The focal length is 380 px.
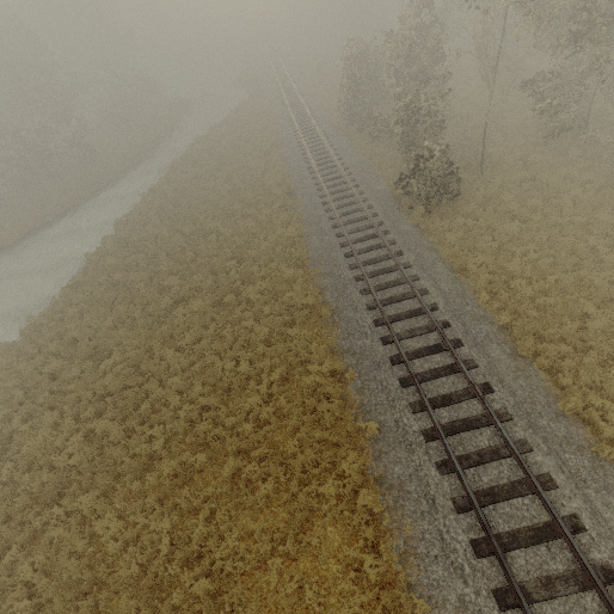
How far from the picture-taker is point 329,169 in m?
26.7

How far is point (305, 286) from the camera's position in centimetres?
1799

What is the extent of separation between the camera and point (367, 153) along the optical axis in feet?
92.6

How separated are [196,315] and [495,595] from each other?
49.8 feet

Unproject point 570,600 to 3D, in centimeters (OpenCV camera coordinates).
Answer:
(536, 597, 747)

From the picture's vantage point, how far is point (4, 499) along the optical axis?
13117mm

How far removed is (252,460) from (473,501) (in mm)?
6559

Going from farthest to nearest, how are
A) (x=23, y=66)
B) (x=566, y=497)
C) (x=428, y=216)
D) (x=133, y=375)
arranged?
1. (x=23, y=66)
2. (x=428, y=216)
3. (x=133, y=375)
4. (x=566, y=497)

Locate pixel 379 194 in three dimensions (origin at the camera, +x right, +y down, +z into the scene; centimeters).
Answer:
(420, -651, 2268)

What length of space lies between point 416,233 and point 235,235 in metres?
10.7

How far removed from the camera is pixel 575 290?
46.2 feet

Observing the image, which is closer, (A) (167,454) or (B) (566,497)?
(B) (566,497)

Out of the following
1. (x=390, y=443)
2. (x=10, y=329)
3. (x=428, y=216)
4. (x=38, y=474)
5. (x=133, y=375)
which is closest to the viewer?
(x=390, y=443)

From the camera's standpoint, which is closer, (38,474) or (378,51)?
(38,474)

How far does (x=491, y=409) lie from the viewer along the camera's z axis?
1071 centimetres

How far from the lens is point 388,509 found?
9744mm

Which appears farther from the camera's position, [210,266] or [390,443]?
[210,266]

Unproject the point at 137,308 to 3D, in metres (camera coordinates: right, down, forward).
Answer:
(-8.77, 0.13, 19.80)

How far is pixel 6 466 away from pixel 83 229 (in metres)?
22.8
